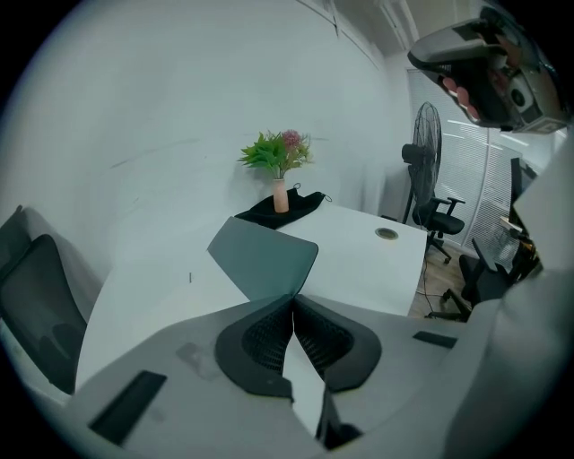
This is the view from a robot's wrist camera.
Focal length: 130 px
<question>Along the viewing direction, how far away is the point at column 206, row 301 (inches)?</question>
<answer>About 7.6in.</answer>
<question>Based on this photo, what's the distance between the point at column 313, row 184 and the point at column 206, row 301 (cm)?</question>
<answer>74.7cm or so.</answer>
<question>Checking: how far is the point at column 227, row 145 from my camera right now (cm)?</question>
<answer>Roughly 42.2cm.</answer>
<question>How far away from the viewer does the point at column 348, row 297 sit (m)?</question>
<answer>That's 0.192m.</answer>
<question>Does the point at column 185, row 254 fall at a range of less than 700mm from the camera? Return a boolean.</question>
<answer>true</answer>
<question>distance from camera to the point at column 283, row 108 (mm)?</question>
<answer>Its depth is about 493mm.</answer>
